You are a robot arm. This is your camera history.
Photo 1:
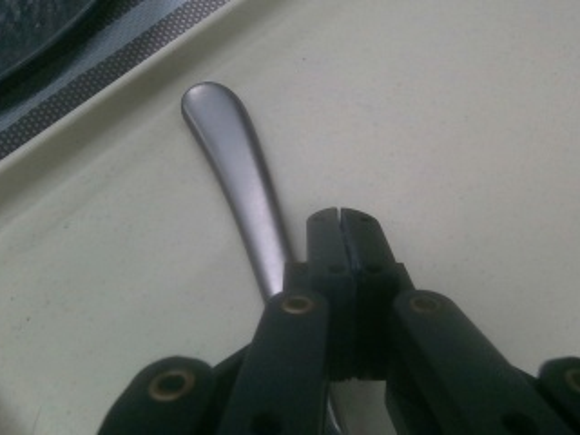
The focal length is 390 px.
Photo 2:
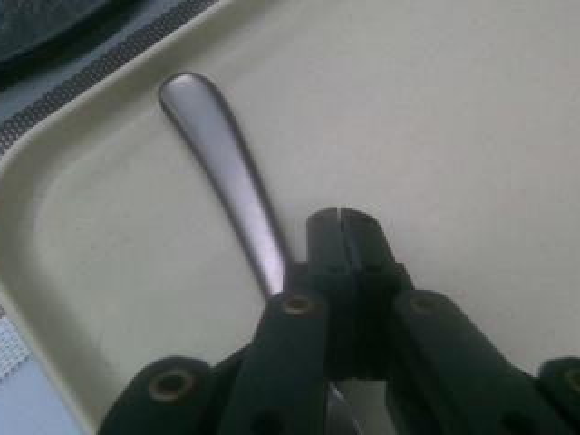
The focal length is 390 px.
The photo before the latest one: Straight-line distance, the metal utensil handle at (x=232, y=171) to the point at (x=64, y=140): 5.0cm.
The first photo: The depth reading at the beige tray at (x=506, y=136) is 13.0cm.
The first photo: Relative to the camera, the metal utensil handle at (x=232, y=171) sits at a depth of 12.1cm.
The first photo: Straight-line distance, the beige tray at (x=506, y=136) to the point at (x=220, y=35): 10.2cm.
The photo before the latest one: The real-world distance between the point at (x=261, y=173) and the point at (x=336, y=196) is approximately 2.4cm.
